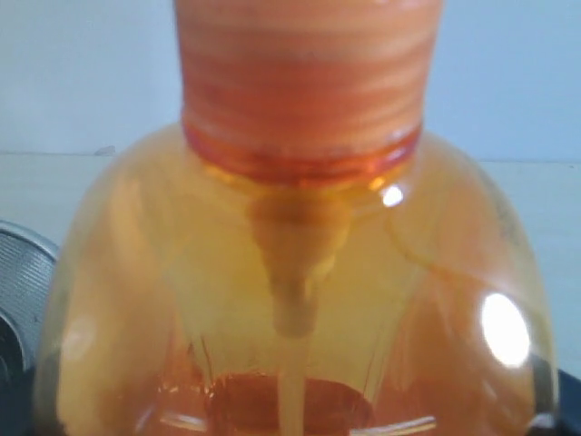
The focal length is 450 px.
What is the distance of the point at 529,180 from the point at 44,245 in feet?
1.388

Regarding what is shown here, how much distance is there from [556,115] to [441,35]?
0.149 meters

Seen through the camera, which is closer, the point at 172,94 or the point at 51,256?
the point at 51,256

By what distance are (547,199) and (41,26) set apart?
47.0 cm

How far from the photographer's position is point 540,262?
35.2 centimetres

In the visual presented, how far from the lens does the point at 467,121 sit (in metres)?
0.436

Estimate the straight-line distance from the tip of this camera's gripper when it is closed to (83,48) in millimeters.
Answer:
354

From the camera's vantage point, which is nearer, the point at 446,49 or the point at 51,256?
the point at 51,256

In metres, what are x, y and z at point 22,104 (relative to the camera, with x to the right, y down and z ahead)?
(-0.246, -0.086, 0.416)

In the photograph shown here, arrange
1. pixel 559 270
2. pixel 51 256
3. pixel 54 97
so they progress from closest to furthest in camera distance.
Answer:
pixel 51 256 → pixel 559 270 → pixel 54 97

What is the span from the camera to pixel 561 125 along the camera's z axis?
1.449 ft

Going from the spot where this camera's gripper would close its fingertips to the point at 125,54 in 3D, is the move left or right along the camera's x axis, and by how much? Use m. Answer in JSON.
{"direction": "left", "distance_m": 0.140}

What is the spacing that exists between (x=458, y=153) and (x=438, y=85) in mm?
79

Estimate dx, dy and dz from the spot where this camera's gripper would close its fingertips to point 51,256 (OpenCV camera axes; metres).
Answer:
(-0.126, -0.001, 0.120)

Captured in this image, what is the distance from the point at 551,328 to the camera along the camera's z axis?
0.992ft

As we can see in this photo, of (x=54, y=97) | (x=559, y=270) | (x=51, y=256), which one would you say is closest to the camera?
(x=51, y=256)

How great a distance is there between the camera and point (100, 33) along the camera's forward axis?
0.376 metres

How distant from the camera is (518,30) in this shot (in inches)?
14.89

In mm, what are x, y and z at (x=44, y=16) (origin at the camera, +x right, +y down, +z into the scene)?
(-198, -147, 366)

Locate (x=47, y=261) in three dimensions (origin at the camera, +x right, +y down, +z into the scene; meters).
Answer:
(-0.127, 0.033, 0.238)

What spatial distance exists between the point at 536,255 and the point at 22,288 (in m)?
0.357

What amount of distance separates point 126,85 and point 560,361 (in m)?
0.396

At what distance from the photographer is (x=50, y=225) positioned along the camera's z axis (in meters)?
0.363

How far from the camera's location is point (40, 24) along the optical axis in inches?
14.57

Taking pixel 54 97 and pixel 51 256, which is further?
pixel 54 97

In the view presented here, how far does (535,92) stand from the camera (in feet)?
1.367
